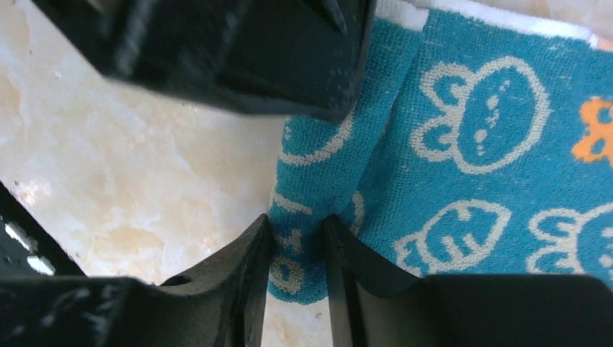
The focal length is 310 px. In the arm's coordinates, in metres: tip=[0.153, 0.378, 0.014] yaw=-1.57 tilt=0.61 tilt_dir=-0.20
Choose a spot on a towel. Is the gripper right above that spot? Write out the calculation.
Towel: pixel (460, 170)
Going straight down, the gripper lands at: (298, 218)
Error right in the image ≈ 0.072 m
Error up in the image ≈ 0.025 m
Image right, in the arm's axes = (cos(yaw), sin(yaw)) = (cos(-1.57), sin(-1.57)) = (0.001, -1.000)
Image up, in the arm's axes = (-sin(yaw), cos(yaw)) = (1.000, 0.001)
Move = error right · image right + error up · image up = 0.072 · (0.001, -1.000) + 0.025 · (1.000, 0.001) = (0.025, -0.072) m
Goal = tip + move = (0.153, 0.378) + (0.025, -0.072) = (0.178, 0.306) m
Length of the move = √(0.025² + (-0.072)²) = 0.076 m
Lined up (within 0.02 m)? 0.076 ≥ 0.02, so no
